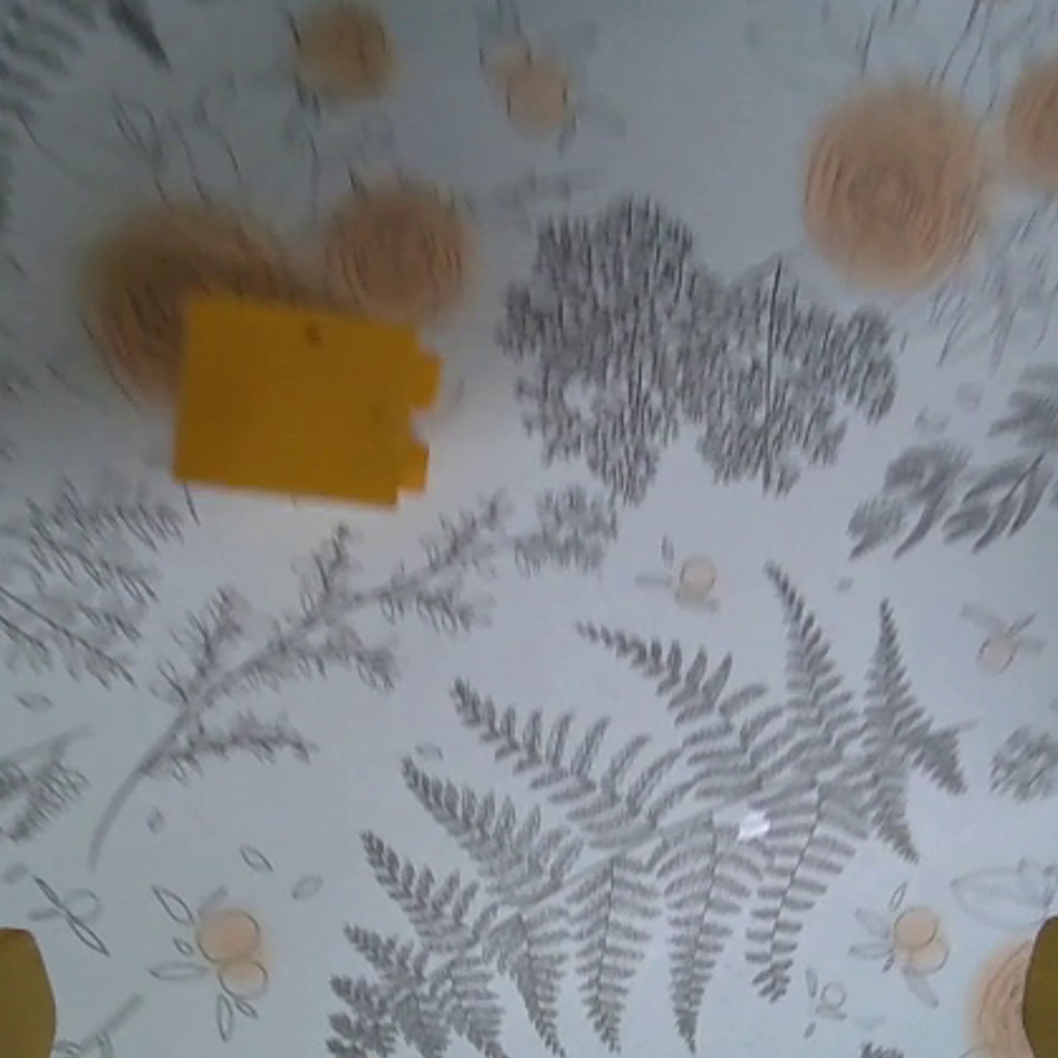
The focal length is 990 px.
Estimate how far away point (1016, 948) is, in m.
0.234
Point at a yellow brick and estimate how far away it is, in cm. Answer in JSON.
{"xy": [301, 402], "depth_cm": 16.6}
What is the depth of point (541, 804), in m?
0.213
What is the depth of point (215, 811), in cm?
20.4
